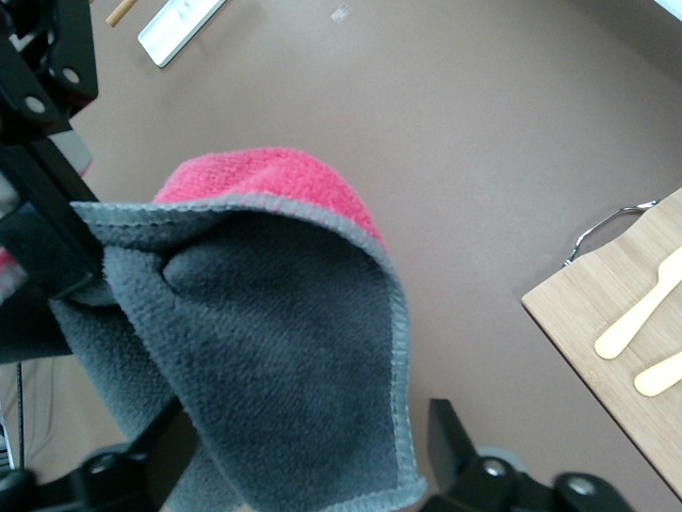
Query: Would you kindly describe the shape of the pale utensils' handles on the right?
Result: They are long and slim, widening to a rounded end.
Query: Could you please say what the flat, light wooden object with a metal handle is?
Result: A wooden board, likely a cutting board
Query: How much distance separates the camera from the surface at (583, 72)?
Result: Close to 49.7 cm.
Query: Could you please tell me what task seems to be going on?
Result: Handling or folding a cloth
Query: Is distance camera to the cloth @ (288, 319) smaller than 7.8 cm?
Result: No.
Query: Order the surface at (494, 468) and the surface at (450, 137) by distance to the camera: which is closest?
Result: The surface at (494, 468) is closer to the camera.
